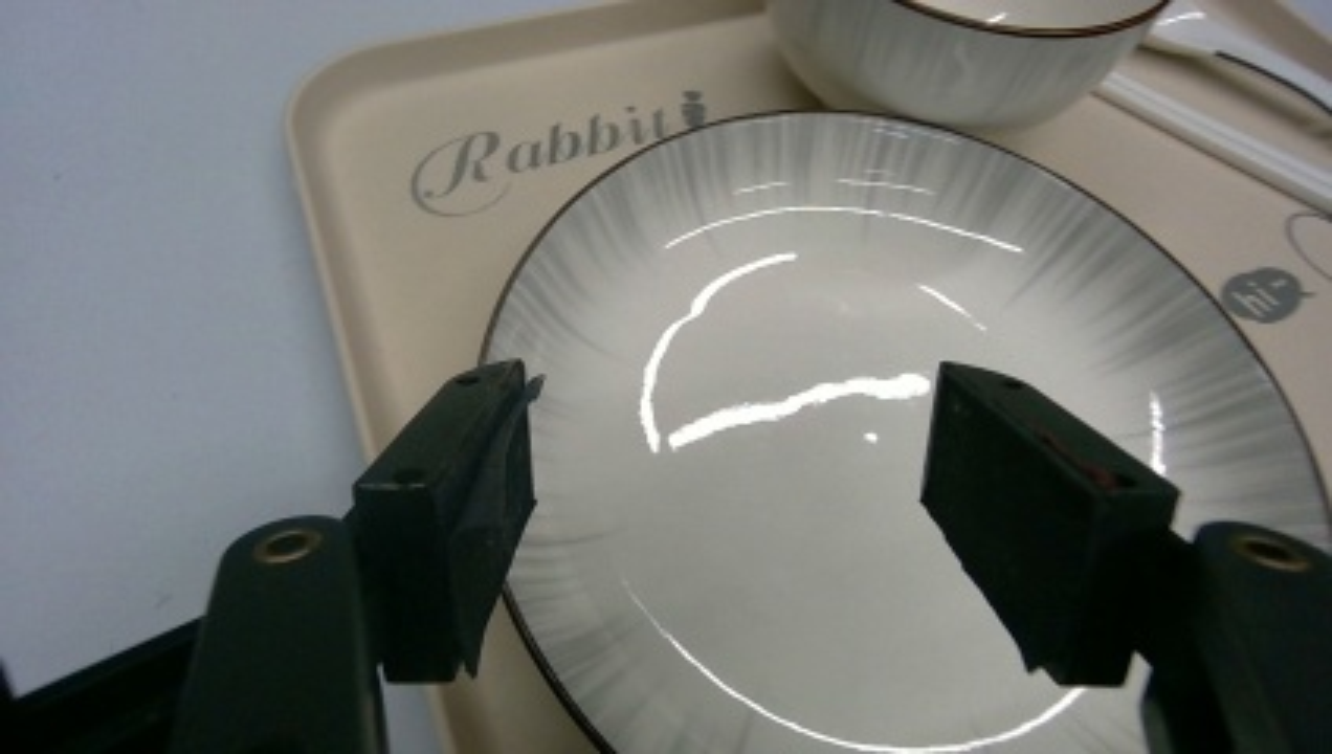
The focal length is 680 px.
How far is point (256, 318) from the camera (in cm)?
18.2
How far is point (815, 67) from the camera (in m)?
0.185
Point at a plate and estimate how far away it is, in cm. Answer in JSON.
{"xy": [812, 252], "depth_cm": 20.4}
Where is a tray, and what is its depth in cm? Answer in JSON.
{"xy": [457, 127], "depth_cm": 22.0}
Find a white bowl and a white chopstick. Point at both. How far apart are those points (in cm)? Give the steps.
White bowl: at (981, 64), depth ≈ 16.3 cm
White chopstick: at (1270, 164), depth ≈ 24.1 cm
Difference across the image ≈ 13.9 cm
Depth difference = 24.1 − 16.3 = 7.8 cm
Straight-line distance = √(difference across the image² + depth difference²) = √(13.9² + 7.8²) = 15.9 cm
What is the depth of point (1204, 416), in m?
0.177
